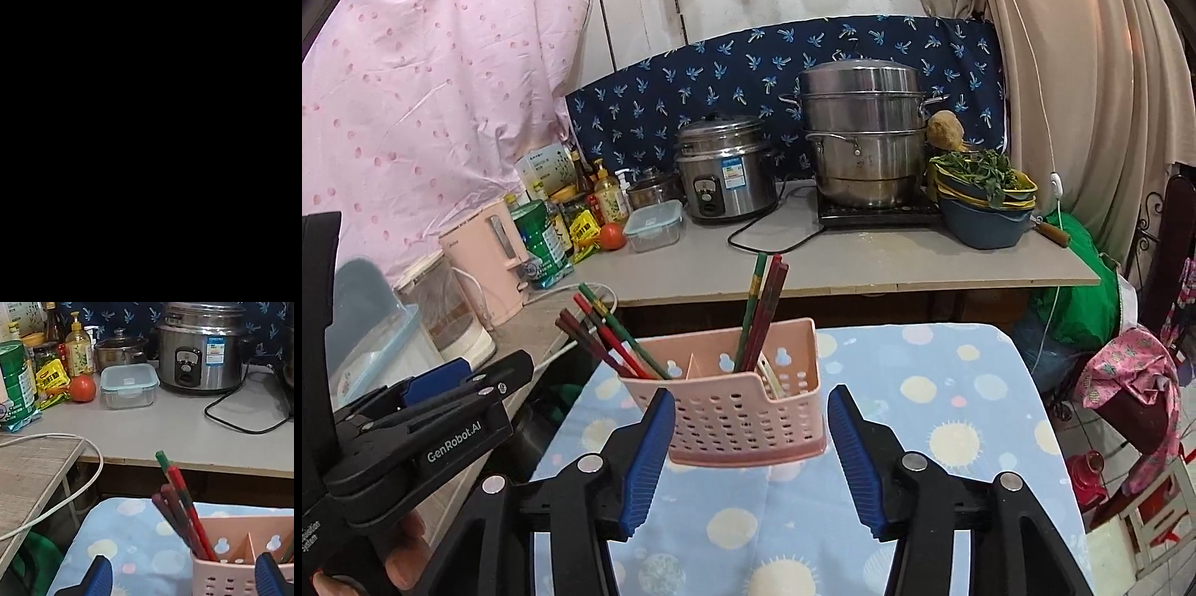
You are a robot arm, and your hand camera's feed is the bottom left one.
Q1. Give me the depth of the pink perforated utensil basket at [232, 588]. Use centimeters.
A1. 27.7 cm.

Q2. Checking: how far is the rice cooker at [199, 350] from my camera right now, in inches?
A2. 28.0 in.

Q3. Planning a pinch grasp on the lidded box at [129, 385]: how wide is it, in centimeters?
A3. 14.2 cm.

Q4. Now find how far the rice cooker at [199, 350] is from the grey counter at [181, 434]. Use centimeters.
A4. 23.7 cm.

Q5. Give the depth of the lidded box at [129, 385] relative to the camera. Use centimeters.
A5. 70.2 cm.

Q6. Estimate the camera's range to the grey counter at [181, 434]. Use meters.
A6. 0.643 m.

